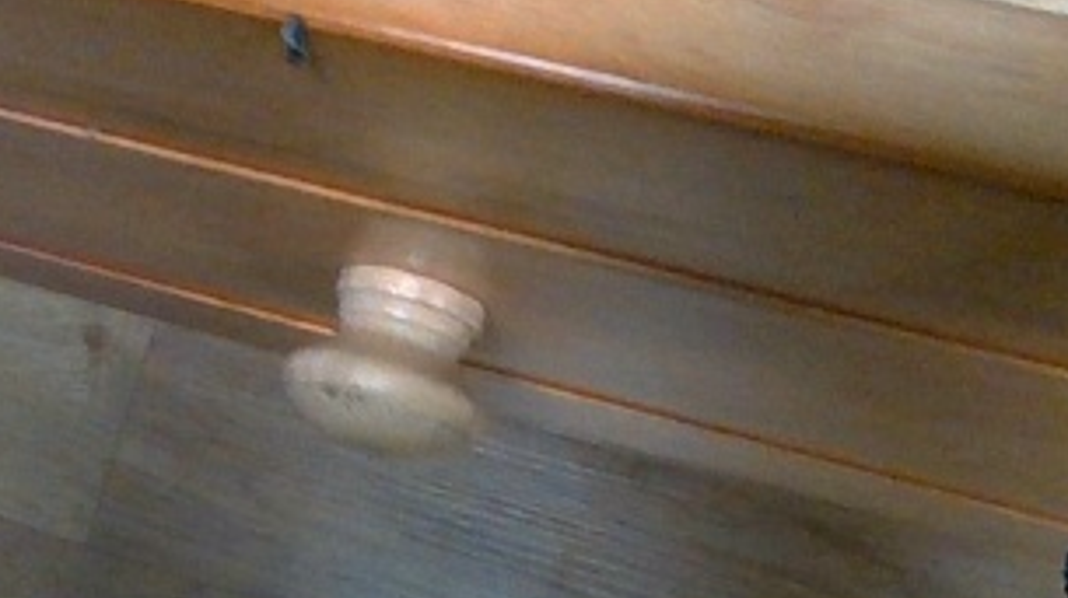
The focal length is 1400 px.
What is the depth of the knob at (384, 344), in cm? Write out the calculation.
True span ≈ 2.1 cm
Endpoints: (375, 448), (392, 271)
Apparent span = √((392 - 375)² + (448 - 271)²) = 178 px
Depth = focal length × true span / apparent span = 1400 × 2.1 / 178 = 16.5 cm
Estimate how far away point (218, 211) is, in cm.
16.0
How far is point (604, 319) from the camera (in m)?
0.155
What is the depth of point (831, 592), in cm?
46.8
